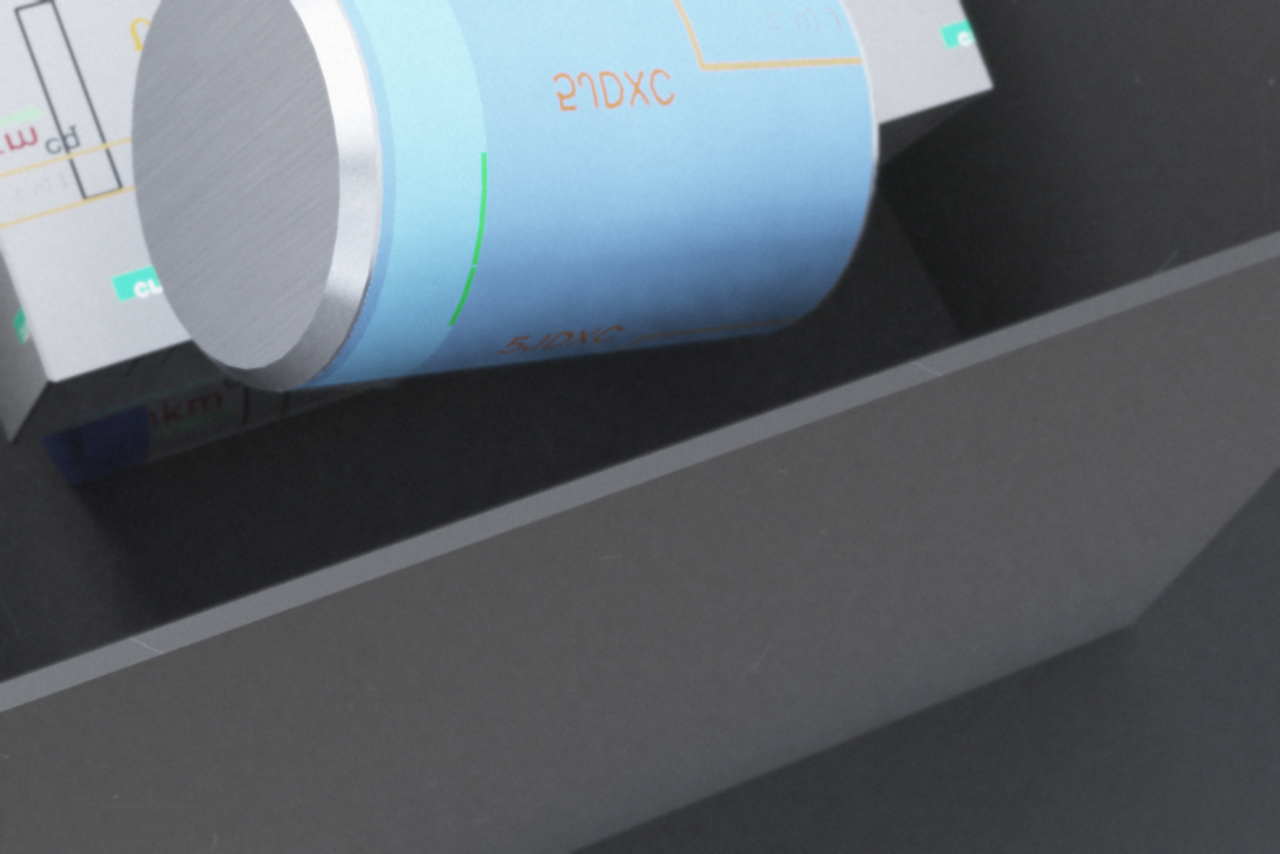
Query: In this picture, how far from the camera is the can at pixel (494, 176)? Measure in inches. Reply in plain English.
Result: The camera is separated from the can at pixel (494, 176) by 17 inches.
Query: Estimate how far from the lens the spot at (602, 466) is. Measure in inches. Reply in plain English.
Result: The estimated depth of the spot at (602, 466) from the camera is 27 inches.
Query: Could you tell me how far apart the spot at (1110, 42) and the can at pixel (494, 176) really are? Measure in inches. Reply in plain English.
Result: The segment joining the spot at (1110, 42) and the can at pixel (494, 176) has a length of 9 inches.
Query: Along the viewing direction, how far away is the spot at (51, 649)? Measure in inches. Reply in plain English.
Result: The distance from the camera to the spot at (51, 649) is 25 inches.
Query: The spot at (834, 742) is how far from the camera? Measure in inches. Reply in plain English.
Result: The distance between the lens and the spot at (834, 742) is 26 inches.
Query: I need to know which of the spot at (519, 212) and the spot at (1110, 42) is farther from the camera. Reply in plain English.
Result: Looking at the spot at (519, 212) and the spot at (1110, 42), the one further back is the spot at (1110, 42).
